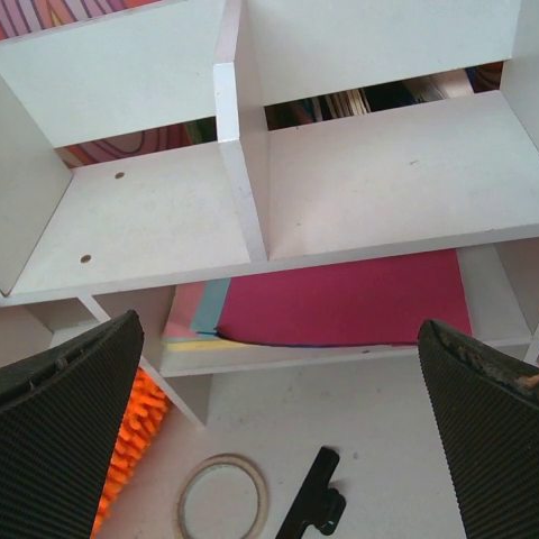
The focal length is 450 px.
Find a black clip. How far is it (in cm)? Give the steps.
Location: (319, 505)
Endpoints: (299, 491), (342, 513)
Size in pixels = √((342 − 299)² + (513 − 491)²) = 48 px
Physical size ≈ 4.3 cm
Distance from the camera = focal length × physical size / size in pixels = 450 × 4.3 / 48 = 40.3 cm
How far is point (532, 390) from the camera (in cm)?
8.6
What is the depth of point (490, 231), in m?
0.257
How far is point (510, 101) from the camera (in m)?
0.321
